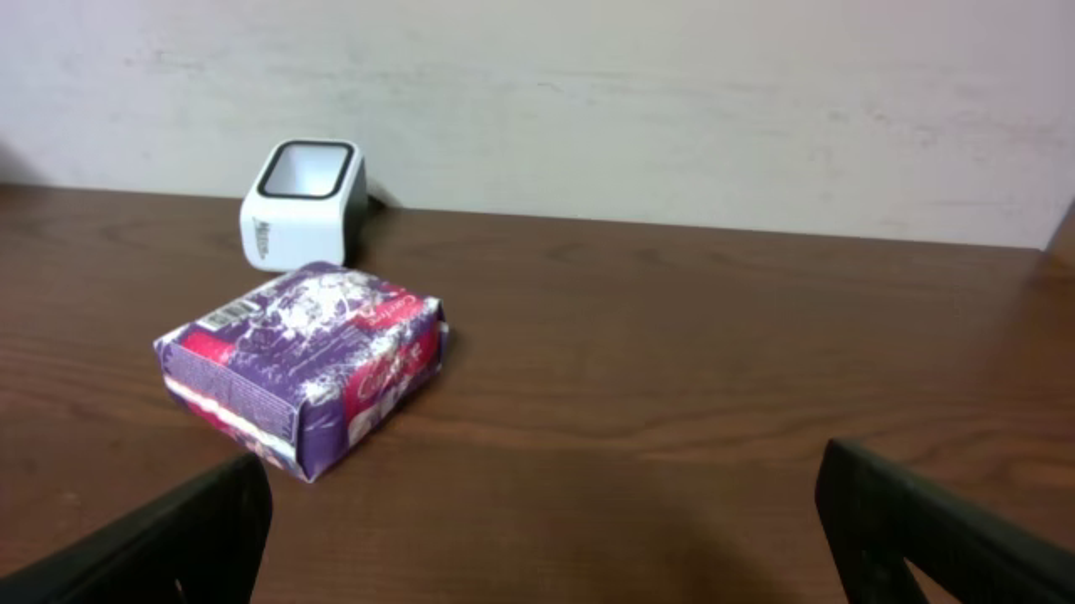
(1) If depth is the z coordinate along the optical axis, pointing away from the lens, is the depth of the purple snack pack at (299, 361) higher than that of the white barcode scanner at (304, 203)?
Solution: No
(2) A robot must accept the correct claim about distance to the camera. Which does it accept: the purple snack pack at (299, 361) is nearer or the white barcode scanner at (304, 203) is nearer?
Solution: The purple snack pack is nearer
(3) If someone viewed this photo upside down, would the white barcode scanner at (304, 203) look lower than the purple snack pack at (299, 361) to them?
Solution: Yes
